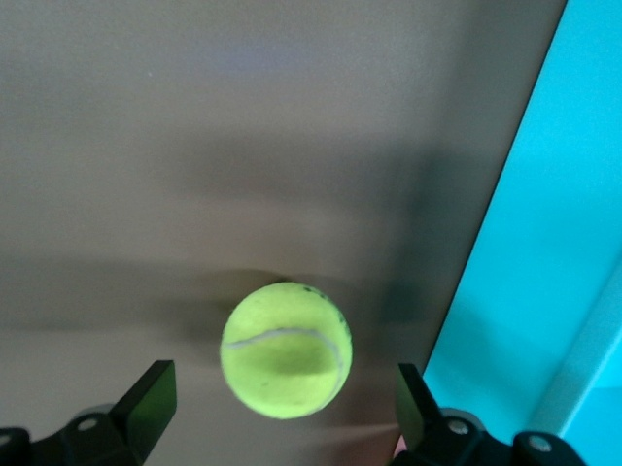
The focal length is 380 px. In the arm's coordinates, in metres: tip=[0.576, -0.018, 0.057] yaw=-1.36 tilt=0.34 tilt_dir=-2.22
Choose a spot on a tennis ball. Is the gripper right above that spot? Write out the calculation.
Tennis ball: pixel (287, 350)
Going straight down, the gripper lands at: (286, 361)
Gap right in the image ≈ 0.001 m
Gap up in the image ≈ 0.004 m
Image right, in the arm's axes = (cos(yaw), sin(yaw)) = (cos(-1.36), sin(-1.36)) = (0.209, -0.978)
Image up, in the arm's axes = (-sin(yaw), cos(yaw)) = (0.978, 0.209)
Move = gap right × image right + gap up × image up = 0.001 × (0.209, -0.978) + 0.004 × (0.978, 0.209) = (0.004, 0.000) m
Goal = tip + move = (0.576, -0.018) + (0.004, 0.000) = (0.580, -0.018) m
Distance to move = √(0.004² + 0.000²) = 0.004 m
Lined up (within 0.02 m)? 0.004 < 0.02, so yes
